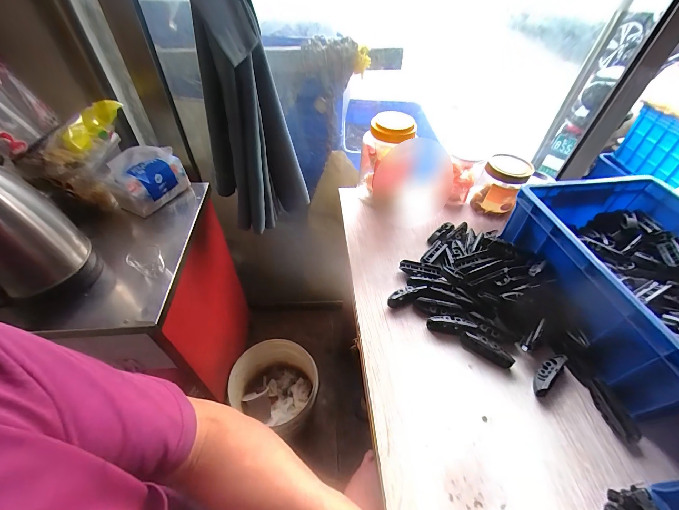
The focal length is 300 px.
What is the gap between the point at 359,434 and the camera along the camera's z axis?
95.1 cm

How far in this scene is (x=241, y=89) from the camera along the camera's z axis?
525 mm

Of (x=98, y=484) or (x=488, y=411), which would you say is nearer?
(x=98, y=484)

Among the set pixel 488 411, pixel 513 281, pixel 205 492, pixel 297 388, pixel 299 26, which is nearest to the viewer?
pixel 205 492

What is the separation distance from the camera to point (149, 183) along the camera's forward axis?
0.66m

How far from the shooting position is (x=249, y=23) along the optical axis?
49.9cm

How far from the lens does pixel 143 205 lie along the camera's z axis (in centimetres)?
66.6

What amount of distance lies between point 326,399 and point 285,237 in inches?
25.51

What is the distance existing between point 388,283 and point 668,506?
384mm

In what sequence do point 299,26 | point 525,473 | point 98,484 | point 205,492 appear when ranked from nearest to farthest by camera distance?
point 98,484 → point 205,492 → point 525,473 → point 299,26

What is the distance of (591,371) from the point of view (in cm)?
39.4

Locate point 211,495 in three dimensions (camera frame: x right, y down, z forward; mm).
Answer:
(-125, 234, 288)

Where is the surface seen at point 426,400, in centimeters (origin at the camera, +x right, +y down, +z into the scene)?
(11.1, 18.7, 38.0)

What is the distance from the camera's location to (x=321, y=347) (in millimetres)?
1202

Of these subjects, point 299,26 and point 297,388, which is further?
point 297,388

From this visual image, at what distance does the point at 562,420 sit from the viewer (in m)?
0.37

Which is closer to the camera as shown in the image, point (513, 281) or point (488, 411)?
point (488, 411)

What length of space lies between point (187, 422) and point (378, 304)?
287 millimetres

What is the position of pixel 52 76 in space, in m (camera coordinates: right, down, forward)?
(-0.638, -0.396, 0.657)

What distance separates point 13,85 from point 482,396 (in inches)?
38.16

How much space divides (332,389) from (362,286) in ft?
2.49

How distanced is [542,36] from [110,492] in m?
0.94

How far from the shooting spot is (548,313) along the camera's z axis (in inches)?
16.42
